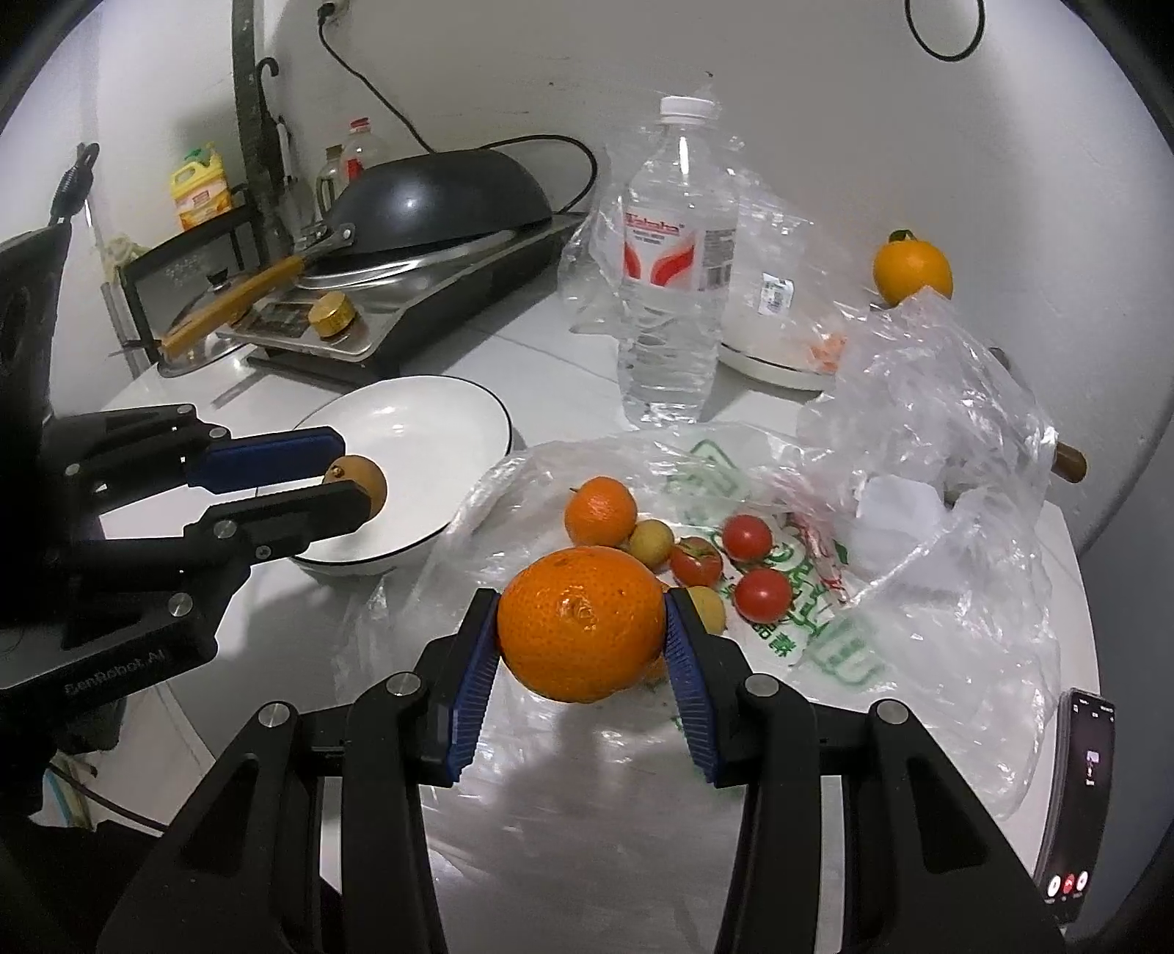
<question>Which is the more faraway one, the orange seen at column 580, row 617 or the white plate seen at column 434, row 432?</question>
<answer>the white plate</answer>
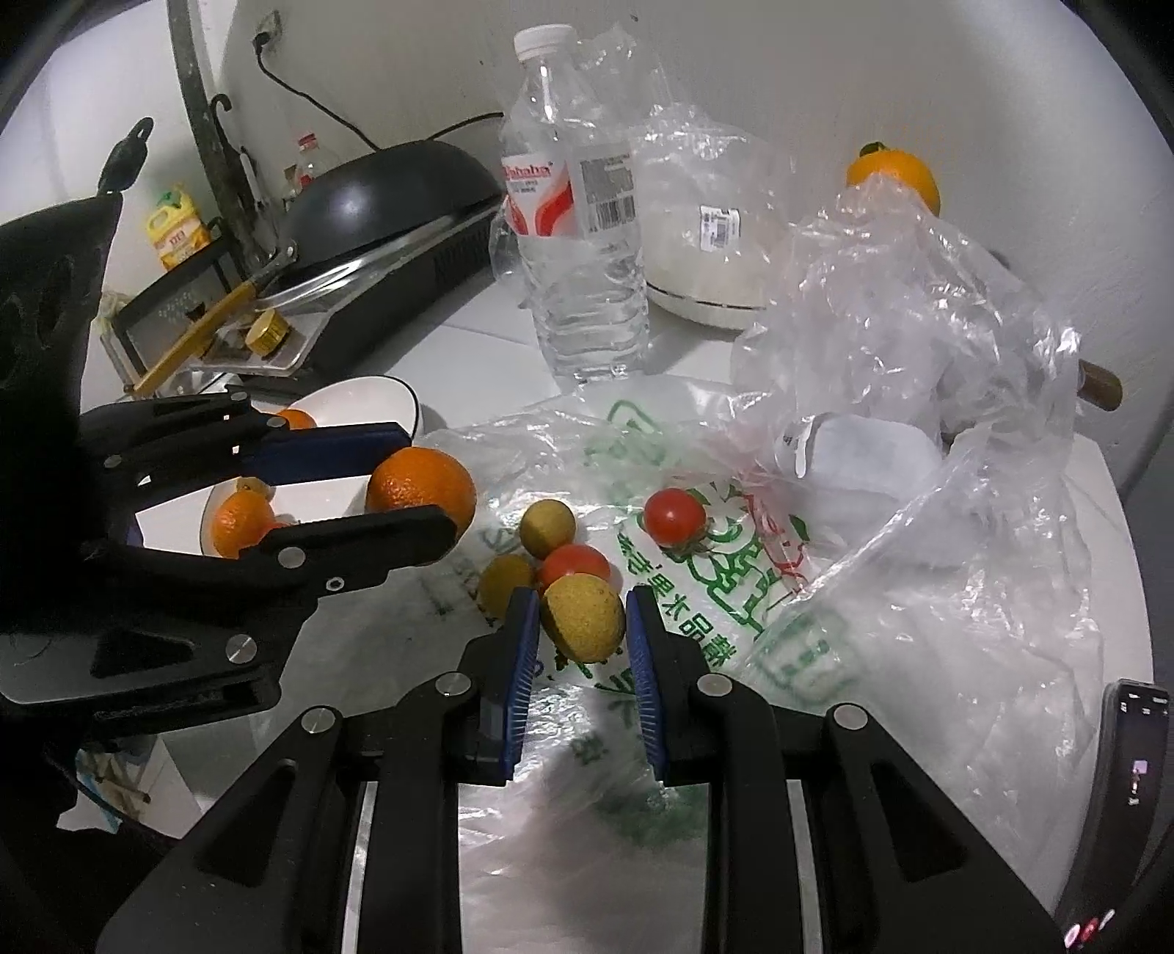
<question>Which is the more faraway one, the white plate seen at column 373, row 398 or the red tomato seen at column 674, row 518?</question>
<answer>the white plate</answer>
